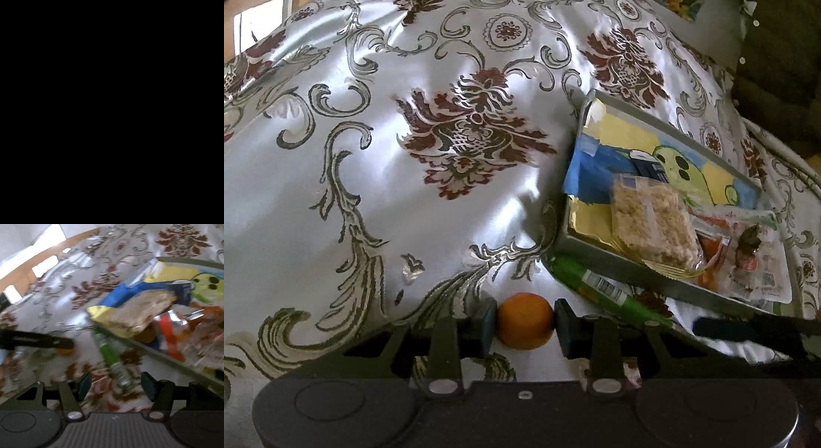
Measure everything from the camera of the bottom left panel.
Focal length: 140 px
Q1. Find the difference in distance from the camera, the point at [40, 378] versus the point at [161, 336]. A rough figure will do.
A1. Roughly 3 cm.

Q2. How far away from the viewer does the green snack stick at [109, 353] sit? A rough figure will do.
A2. Roughly 21 cm.

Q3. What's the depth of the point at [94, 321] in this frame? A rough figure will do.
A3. Roughly 24 cm.

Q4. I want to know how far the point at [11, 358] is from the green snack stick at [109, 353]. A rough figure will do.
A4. Roughly 22 cm.

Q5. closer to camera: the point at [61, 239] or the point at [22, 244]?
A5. The point at [61, 239].

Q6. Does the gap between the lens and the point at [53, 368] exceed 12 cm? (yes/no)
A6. Yes.

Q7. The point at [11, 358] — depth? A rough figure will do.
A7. Roughly 24 cm.

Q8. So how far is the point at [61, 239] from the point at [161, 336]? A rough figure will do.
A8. Roughly 162 cm.

